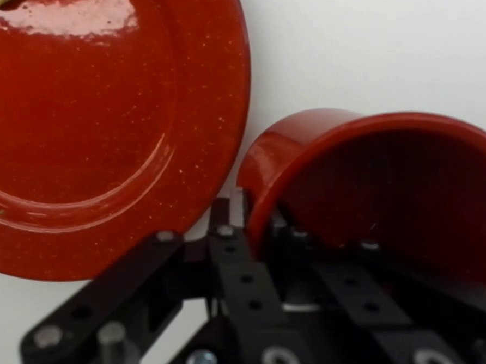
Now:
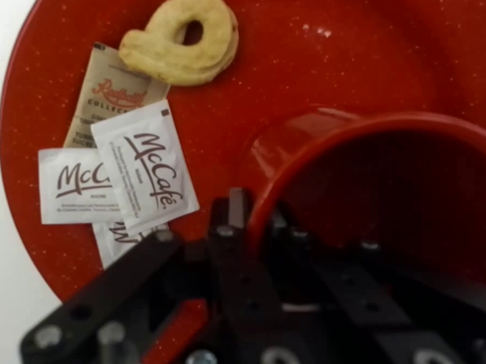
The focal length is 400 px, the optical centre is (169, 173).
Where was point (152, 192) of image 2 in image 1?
out of view
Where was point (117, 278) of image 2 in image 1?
on the gripper
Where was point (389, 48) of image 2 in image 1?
[141, 3]
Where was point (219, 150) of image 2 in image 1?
[12, 70]
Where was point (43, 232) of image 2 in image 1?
out of view
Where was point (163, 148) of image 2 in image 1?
out of view
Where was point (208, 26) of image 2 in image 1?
out of view
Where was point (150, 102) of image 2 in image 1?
out of view
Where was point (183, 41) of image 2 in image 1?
out of view
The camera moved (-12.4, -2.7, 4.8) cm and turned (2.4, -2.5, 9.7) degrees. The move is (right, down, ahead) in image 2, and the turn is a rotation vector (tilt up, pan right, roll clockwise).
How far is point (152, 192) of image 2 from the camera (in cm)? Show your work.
In image 1: out of view, so can't triangulate
Depth by eye ≈ 21.6 cm
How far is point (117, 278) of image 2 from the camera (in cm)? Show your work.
In image 1: it moves with the camera, so can't triangulate
Depth by eye ≈ 10.3 cm
